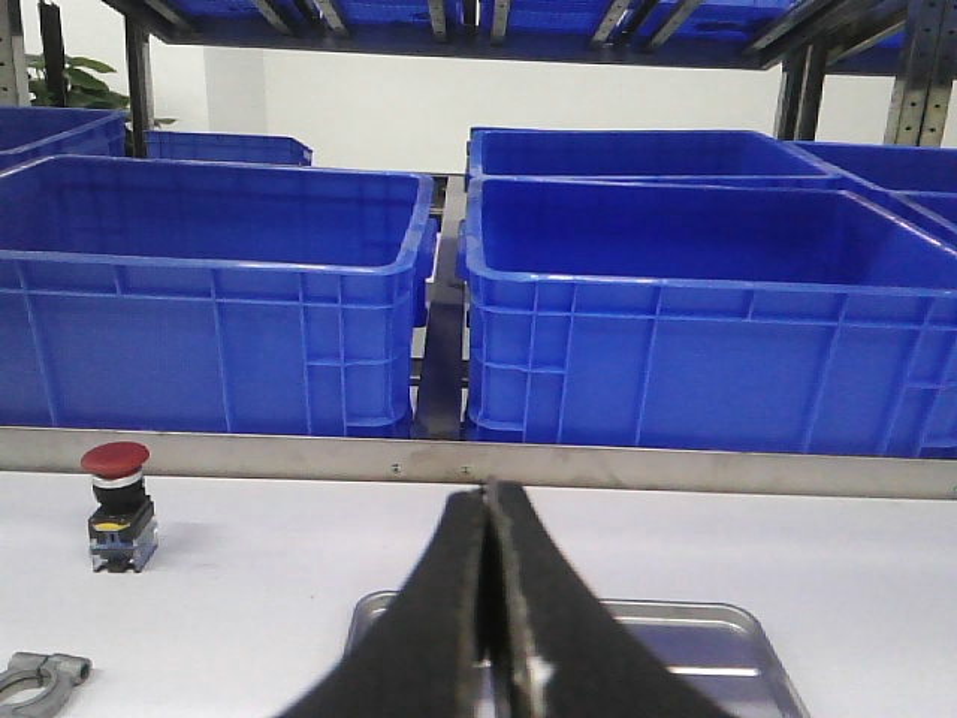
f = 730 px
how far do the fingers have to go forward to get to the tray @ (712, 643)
About 23.7cm, forward only.
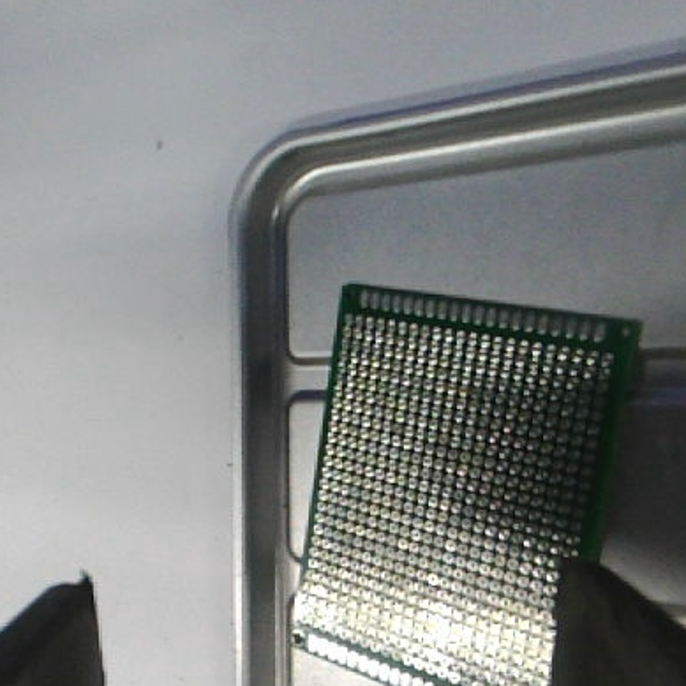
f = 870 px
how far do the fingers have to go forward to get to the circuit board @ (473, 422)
About 5.8cm, forward only.
